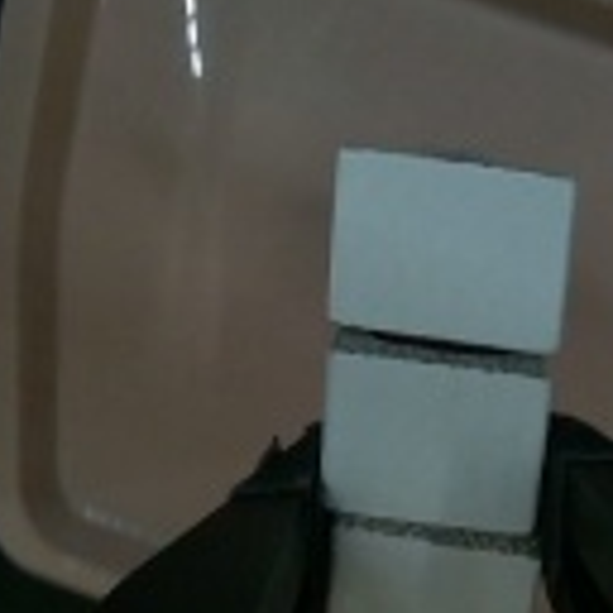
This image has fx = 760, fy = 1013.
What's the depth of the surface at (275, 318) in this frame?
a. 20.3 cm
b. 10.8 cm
a
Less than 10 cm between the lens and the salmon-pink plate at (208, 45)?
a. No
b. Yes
a
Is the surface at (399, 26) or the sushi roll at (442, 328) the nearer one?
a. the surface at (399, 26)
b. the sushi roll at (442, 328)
b
